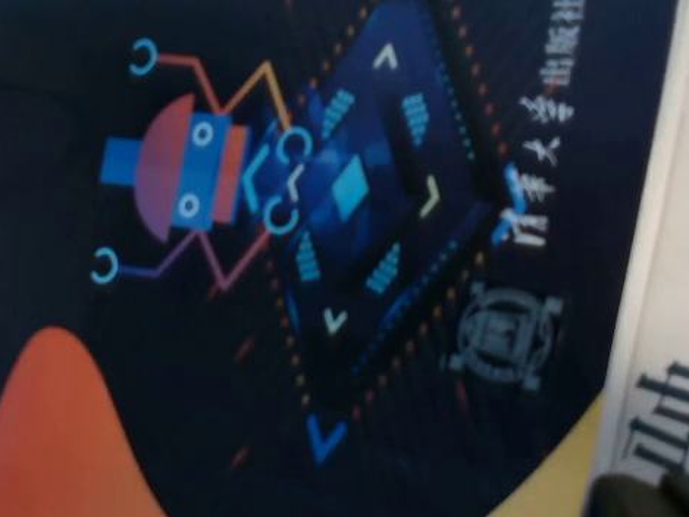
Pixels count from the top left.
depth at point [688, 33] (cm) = 14.5
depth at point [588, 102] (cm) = 14.7
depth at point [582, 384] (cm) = 14.2
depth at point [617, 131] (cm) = 14.5
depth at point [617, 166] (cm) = 14.5
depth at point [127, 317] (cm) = 17.9
